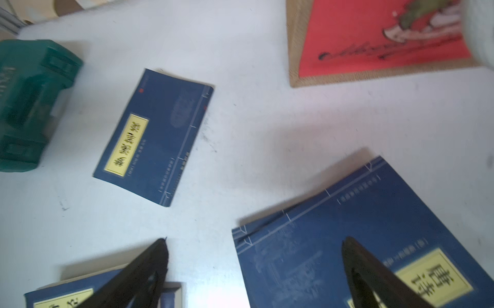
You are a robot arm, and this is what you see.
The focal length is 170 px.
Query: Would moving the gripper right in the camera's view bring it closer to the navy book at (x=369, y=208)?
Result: yes
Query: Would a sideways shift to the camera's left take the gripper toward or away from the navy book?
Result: away from
